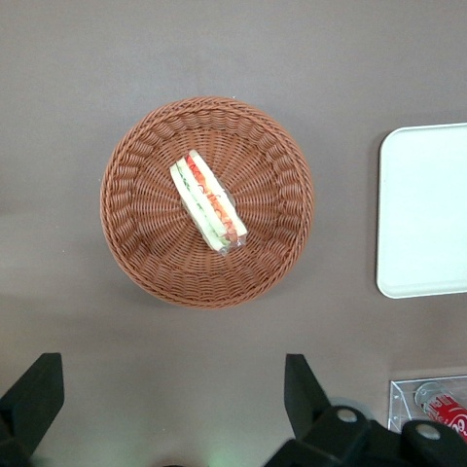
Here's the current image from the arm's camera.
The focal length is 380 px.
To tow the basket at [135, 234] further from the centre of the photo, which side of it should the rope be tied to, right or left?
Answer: Left
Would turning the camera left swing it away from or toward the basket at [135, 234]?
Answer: Toward
